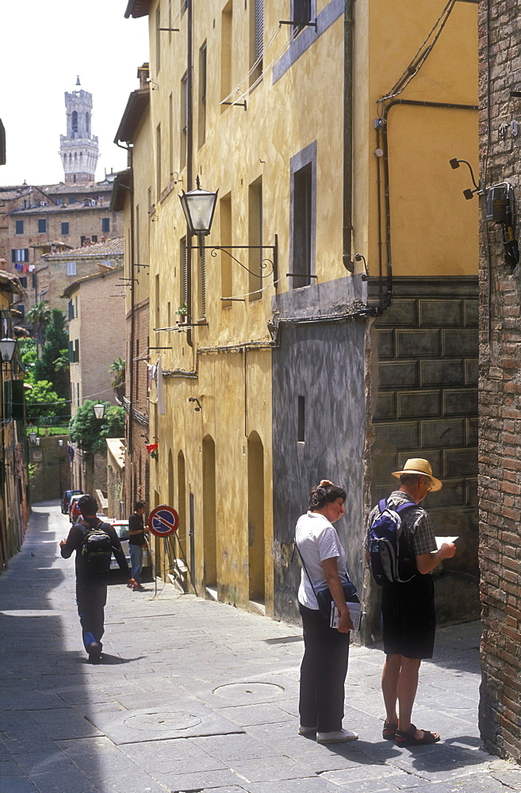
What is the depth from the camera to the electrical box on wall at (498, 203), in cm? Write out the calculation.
Opposite edges: (498, 184), (494, 222)
Actual size parallel to the image plane ≈ 22.1 cm
Size in the image = sqrt((498 - 494)^2 + (222 - 184)^2) = 38 px
Focal length ≈ 990 px
Distance from the camera = focal length * actual size / size in the image = 990 * 22.1 / 38 = 575.8 cm
